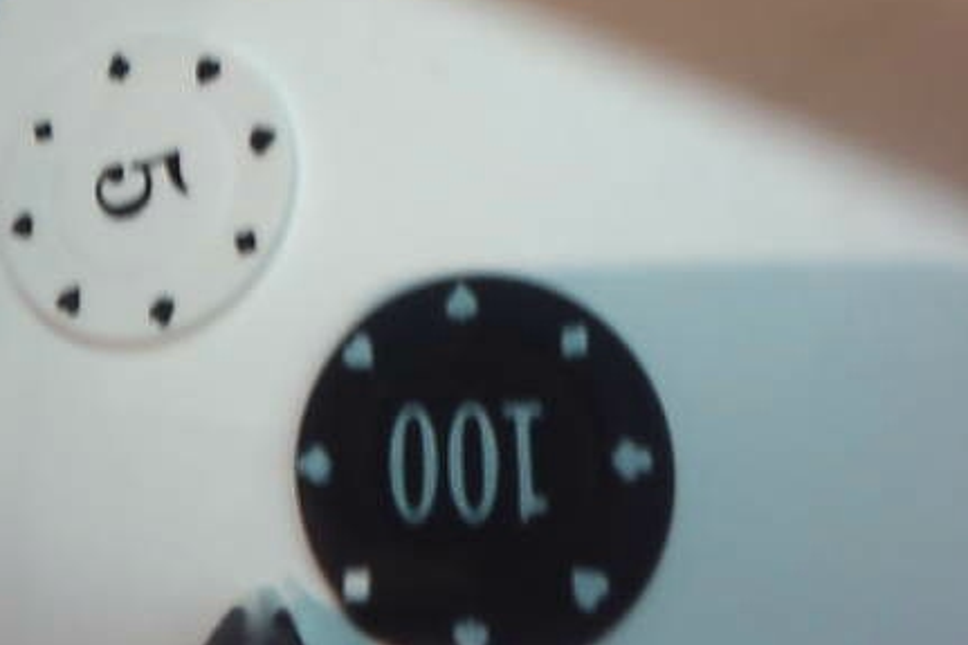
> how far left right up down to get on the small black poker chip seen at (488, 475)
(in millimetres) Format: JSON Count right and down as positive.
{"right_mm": 22, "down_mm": -5}
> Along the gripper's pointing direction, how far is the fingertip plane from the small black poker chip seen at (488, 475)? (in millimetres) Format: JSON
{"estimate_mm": 13}
